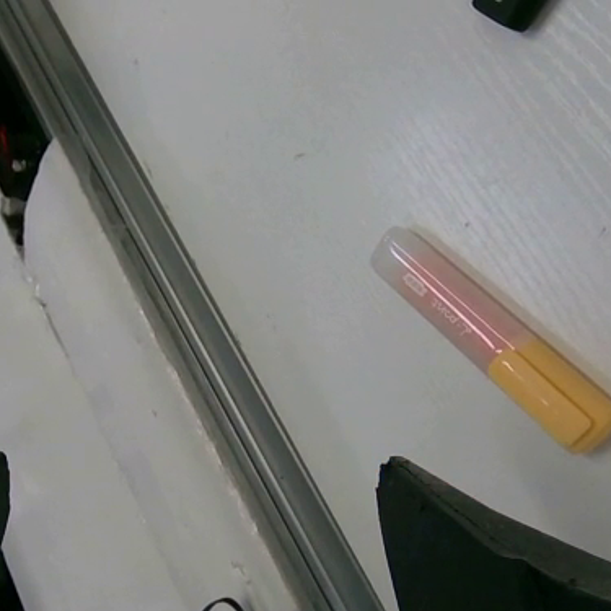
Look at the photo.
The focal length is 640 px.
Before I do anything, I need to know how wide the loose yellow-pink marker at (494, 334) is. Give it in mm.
24 millimetres
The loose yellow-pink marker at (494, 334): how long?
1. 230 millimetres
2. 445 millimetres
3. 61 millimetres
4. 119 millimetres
4. 119 millimetres
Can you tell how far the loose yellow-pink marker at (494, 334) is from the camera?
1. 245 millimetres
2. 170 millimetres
1. 245 millimetres
